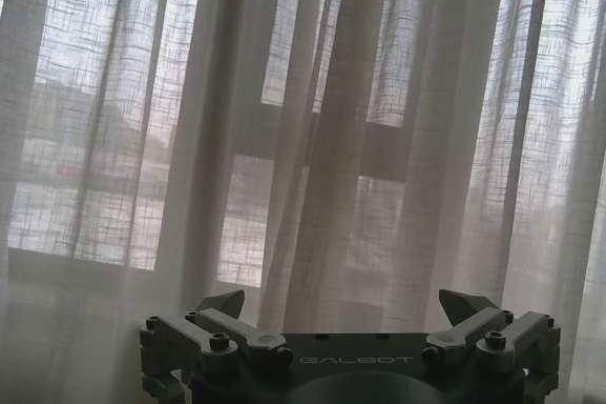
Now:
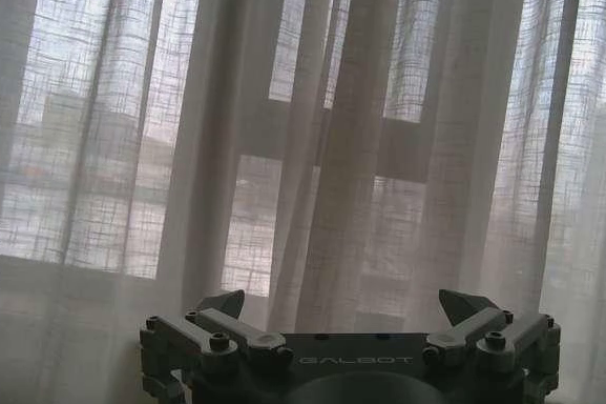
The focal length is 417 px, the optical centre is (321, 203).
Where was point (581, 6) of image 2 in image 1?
[545, 25]
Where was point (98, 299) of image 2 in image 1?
[104, 287]
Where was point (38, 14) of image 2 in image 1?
[49, 25]
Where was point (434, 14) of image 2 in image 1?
[412, 31]
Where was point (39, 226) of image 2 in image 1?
[50, 221]
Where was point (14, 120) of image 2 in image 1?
[27, 123]
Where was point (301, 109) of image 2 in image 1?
[292, 115]
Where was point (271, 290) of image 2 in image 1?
[263, 281]
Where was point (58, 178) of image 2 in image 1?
[68, 177]
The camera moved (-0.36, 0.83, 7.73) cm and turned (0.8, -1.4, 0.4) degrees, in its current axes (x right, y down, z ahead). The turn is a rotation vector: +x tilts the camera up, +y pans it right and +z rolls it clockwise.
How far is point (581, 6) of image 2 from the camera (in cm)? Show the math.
Same point in image 1: (545, 25)
Lens distortion: small
Corrected for the turn = (545, 25) rotated by (-0.8, 1.4, -0.4) degrees = (556, 28)
Shift in x = 556 - 581 = -25 px
Pixels from centre = 556 - 321 = 235 px
Depth = (focal length * move right - pixels from centre * move ahead) / shift = (417 * (-0.36) - 235 * 7.73) / (-25) = (-150.12 - 1816.55) / (-25) = -1966.67 / (-25) = 78.7 cm
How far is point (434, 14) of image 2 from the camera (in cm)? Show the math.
Same point in image 1: (412, 31)
Lens distortion: small
Corrected for the turn = (412, 31) rotated by (-0.8, 1.4, -0.4) degrees = (421, 36)
Shift in y = 36 - 14 = 22 px
Pixels from centre = 36 - 203 = -167 px
Depth = (focal length * move down - pixels from centre * move ahead) / shift = (417 * 0.83 - (-167) * 7.73) / 22 = (346.11 - (-1290.91)) / 22 = 1637.02 / 22 = 74.4 cm
